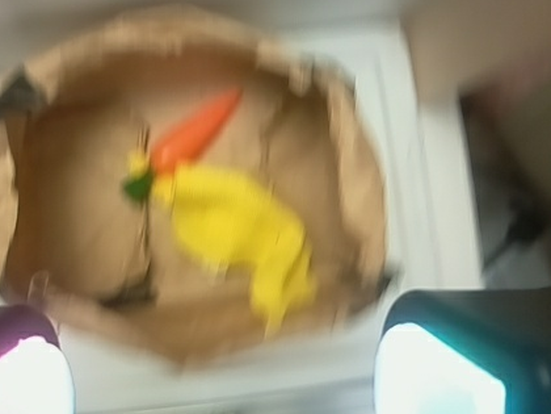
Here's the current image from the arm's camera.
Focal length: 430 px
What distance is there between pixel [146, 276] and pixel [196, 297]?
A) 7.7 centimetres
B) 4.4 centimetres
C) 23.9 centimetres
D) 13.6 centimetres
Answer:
B
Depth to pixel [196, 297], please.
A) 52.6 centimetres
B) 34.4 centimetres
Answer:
B
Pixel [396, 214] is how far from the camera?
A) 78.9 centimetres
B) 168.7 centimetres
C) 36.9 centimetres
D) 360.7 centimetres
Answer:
C
